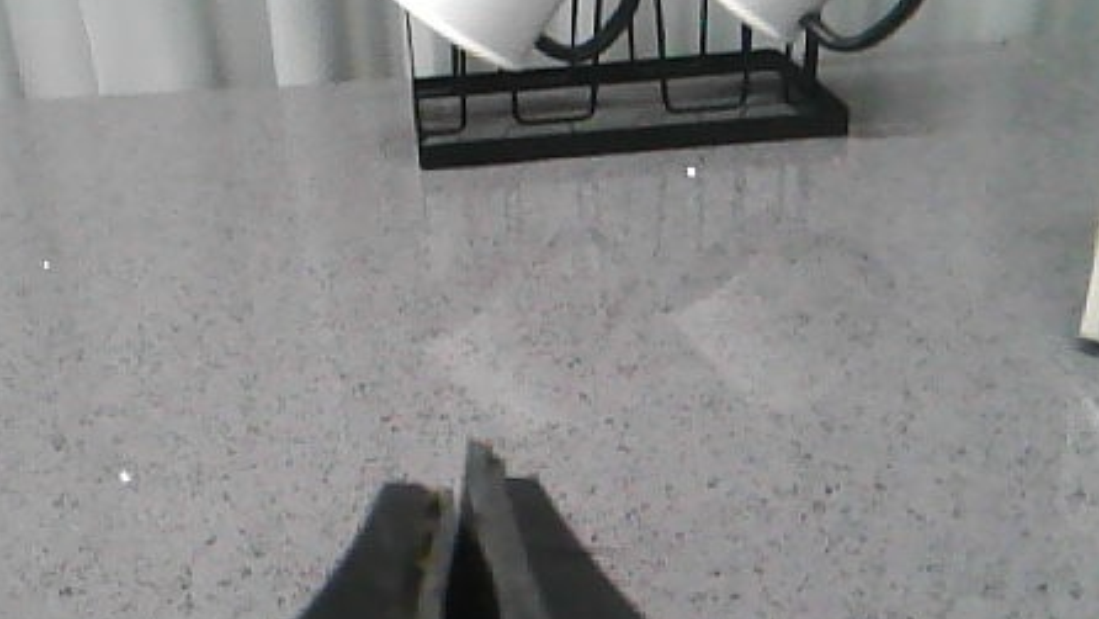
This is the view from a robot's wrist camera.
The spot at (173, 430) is 0 millimeters above the counter.
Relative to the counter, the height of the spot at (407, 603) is 153 millimeters.
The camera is 214 millimeters above the counter.
